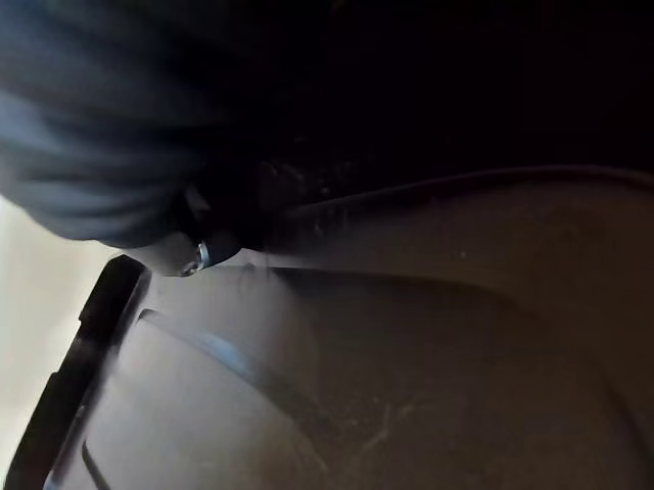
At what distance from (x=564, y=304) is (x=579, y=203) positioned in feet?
0.08

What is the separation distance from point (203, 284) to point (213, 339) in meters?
0.03

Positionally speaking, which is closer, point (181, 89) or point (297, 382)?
point (181, 89)

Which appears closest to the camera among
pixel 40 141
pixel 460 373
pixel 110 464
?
pixel 40 141

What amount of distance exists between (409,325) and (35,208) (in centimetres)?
9.7

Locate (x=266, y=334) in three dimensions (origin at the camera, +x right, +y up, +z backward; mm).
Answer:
(-17, -27, -119)

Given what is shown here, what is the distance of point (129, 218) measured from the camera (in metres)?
0.08

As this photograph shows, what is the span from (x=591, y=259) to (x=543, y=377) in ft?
0.09

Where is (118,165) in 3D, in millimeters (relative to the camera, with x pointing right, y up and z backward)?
(-40, 20, -67)

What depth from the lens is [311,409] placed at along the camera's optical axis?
0.10 metres

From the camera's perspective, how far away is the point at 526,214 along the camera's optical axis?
0.08 meters

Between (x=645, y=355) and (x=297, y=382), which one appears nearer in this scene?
(x=645, y=355)

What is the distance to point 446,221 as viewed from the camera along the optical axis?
0.299 ft

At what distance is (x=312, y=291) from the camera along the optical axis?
111mm

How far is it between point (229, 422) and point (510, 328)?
99 mm

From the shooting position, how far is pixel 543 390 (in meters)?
0.07

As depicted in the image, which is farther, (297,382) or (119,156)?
(297,382)

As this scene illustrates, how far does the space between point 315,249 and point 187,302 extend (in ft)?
0.23

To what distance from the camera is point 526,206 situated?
8.1 cm

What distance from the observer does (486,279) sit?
8.3cm

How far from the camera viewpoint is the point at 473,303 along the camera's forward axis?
0.08 m

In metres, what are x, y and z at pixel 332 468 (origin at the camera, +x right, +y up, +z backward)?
(0.006, -0.062, -0.096)

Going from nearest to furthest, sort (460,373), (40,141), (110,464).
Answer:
(40,141)
(460,373)
(110,464)
